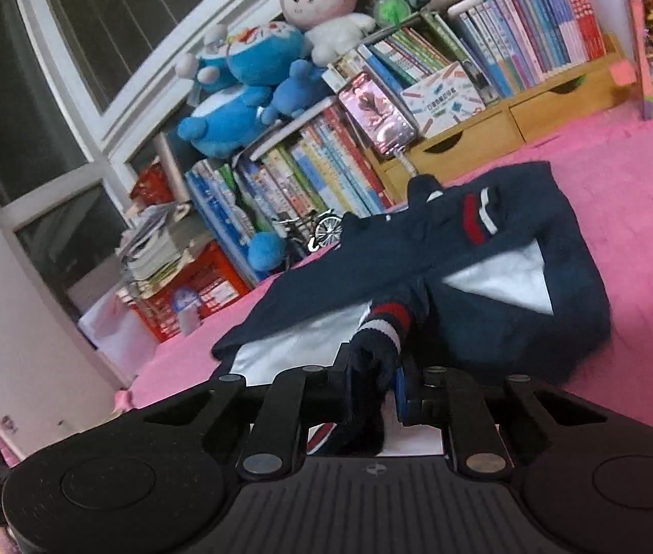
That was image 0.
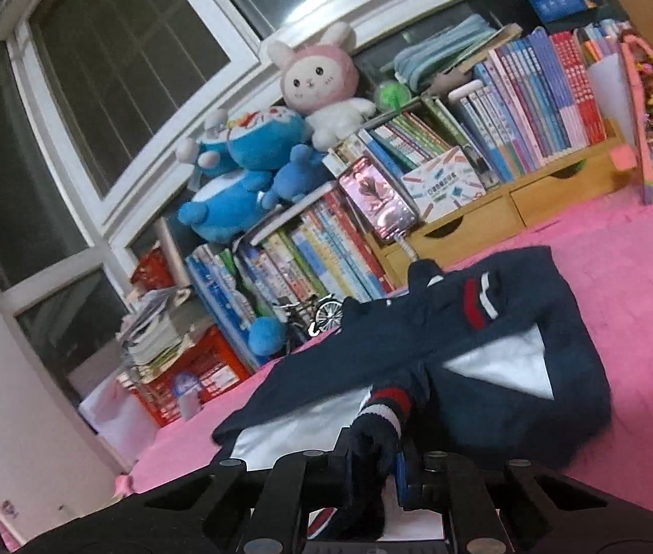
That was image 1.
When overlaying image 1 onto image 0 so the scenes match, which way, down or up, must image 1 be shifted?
up

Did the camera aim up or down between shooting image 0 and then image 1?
up

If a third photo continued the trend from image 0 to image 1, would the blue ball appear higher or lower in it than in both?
lower

